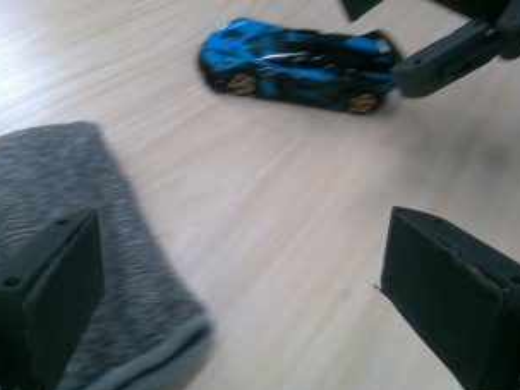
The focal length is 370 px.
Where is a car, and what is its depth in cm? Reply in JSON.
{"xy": [265, 60], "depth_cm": 26.4}
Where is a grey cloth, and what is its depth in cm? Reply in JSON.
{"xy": [45, 174], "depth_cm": 17.7}
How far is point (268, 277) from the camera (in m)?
0.192
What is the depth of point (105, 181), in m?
0.183
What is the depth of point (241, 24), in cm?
28.0
